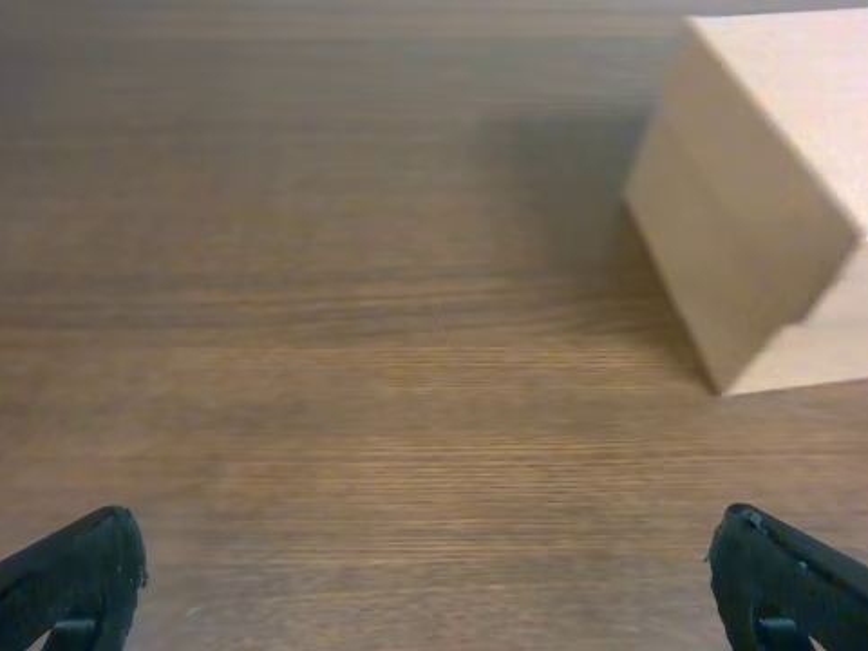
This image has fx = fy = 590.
- For the TCP to reach the box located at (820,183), what translation is needed in the TCP frame?
- 12.8 cm right, 3.0 cm up, 12.3 cm forward
